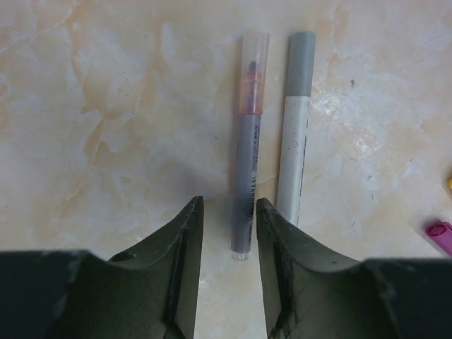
With respect to the gripper tips, the lateral displacement of the magenta cap is twelve centimetres right.
From the lens, the magenta cap is about sixteen centimetres away.
